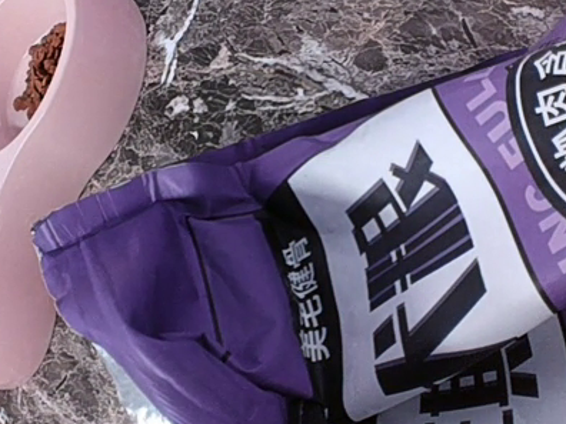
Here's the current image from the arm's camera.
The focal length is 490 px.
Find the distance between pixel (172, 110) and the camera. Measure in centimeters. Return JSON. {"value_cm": 26.9}
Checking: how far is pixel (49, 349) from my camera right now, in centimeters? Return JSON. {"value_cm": 28.7}
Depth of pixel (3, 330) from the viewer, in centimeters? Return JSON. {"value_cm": 26.0}
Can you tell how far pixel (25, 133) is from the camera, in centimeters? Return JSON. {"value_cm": 24.6}
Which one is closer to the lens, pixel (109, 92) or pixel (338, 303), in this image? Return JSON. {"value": "pixel (338, 303)"}
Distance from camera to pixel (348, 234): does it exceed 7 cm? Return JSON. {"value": true}
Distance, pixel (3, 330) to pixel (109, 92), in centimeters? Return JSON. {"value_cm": 15.9}
